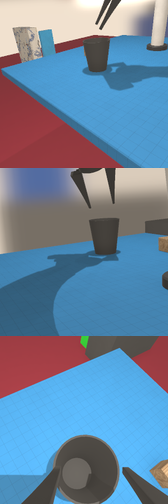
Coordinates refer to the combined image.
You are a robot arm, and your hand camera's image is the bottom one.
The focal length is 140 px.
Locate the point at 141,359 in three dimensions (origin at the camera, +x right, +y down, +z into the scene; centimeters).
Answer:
(70.5, -74.6, 173.7)

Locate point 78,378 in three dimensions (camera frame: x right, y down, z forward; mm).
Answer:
(-15, -114, 384)

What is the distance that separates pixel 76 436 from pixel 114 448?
0.472 ft

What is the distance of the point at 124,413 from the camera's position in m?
0.362

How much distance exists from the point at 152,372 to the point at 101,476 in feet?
5.763

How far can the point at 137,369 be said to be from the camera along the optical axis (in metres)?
0.442

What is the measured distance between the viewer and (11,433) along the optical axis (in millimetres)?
288

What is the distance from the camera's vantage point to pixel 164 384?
63.66 inches

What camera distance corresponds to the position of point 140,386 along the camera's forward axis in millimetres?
414

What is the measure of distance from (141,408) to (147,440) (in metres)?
0.088

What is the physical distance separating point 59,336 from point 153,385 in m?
1.595

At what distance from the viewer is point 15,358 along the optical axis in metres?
1.388

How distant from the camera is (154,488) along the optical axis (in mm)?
107

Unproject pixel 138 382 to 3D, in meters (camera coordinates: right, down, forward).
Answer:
(0.162, -0.111, 0.419)

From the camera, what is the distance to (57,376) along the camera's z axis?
37.4 cm

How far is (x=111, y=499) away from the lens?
0.888 ft
